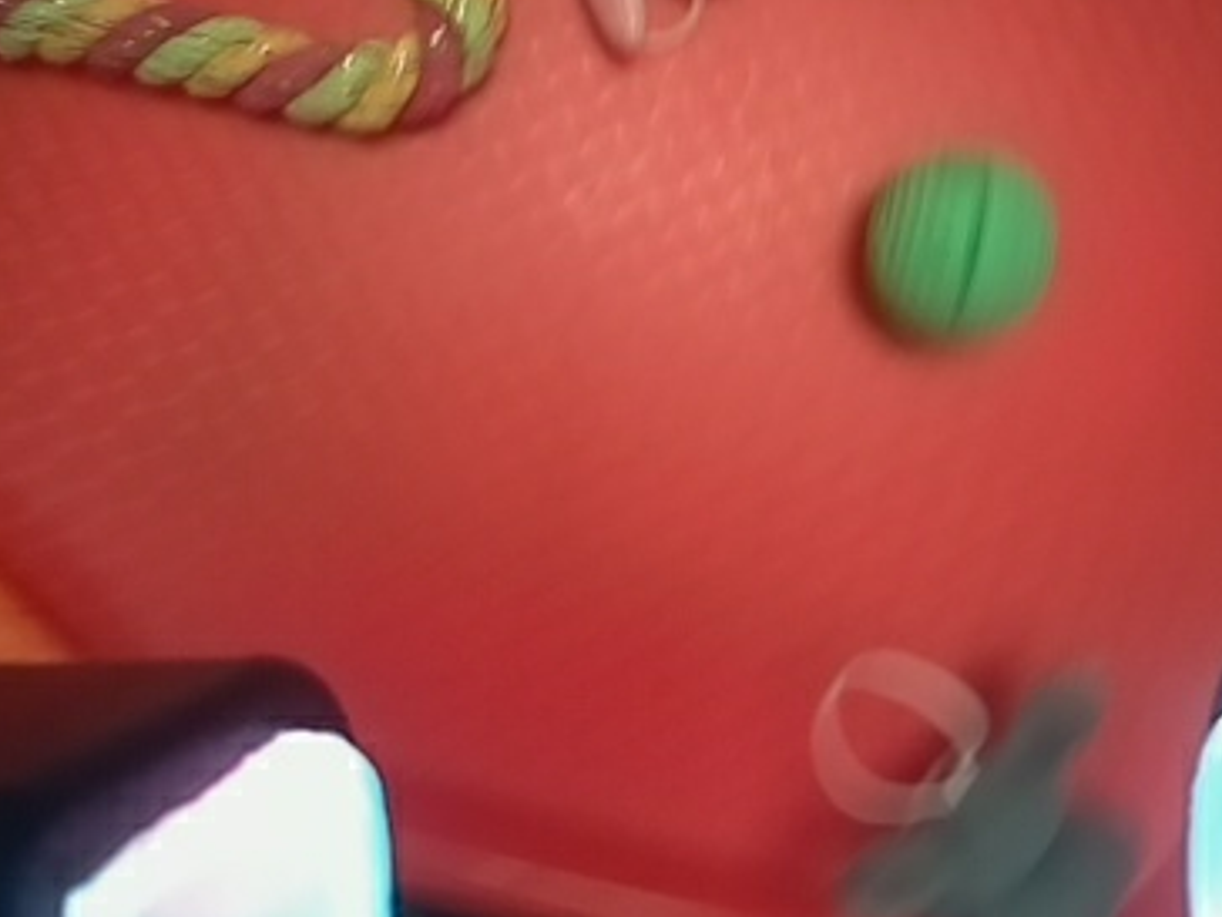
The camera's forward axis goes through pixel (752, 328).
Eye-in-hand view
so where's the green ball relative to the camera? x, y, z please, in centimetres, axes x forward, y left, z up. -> 23.1, -4.4, 2.1
